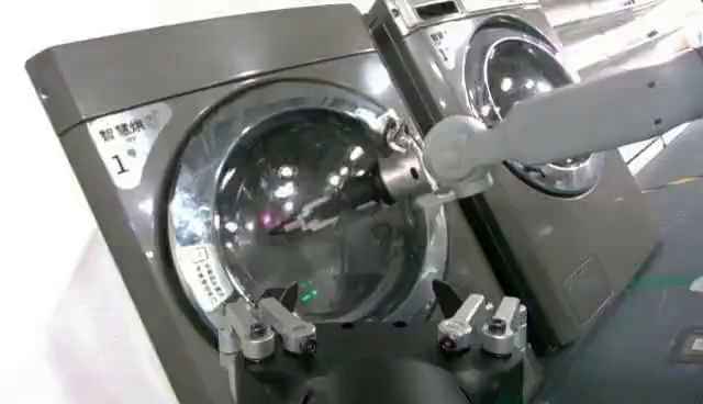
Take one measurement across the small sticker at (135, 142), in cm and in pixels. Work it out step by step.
Actual size: about 10.3 cm
Edge pixels: (127, 110), (142, 170)
Apparent size = sqrt((142 - 127)^2 + (170 - 110)^2) = 62 px
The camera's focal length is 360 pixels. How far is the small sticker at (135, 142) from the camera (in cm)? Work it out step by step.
Distance from the camera = focal length * actual size / apparent size = 360 * 10.3 / 62 = 59.8 cm
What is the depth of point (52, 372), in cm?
107.6
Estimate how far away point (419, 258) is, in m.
0.707
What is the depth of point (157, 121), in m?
0.603
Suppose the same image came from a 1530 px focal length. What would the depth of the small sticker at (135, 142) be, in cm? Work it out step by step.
Distance from the camera = focal length * actual size / apparent size = 1530 * 10.3 / 62 = 254.2 cm
